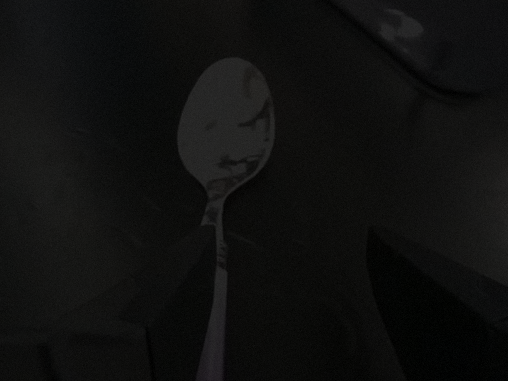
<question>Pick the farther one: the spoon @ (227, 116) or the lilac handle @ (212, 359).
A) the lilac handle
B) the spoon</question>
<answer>B</answer>
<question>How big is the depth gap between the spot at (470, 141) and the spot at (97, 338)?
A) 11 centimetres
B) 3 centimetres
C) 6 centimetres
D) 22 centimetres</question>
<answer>A</answer>
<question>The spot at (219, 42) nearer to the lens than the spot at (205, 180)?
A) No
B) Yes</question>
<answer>A</answer>
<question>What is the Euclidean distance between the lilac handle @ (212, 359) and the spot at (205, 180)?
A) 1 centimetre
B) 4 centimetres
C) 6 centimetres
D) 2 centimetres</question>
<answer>C</answer>
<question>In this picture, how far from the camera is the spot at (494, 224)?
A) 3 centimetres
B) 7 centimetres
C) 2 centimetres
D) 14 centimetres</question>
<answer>D</answer>
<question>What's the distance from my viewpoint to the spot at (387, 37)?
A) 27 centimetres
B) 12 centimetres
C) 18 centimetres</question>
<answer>C</answer>
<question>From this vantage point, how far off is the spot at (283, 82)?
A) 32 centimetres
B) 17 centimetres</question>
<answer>B</answer>
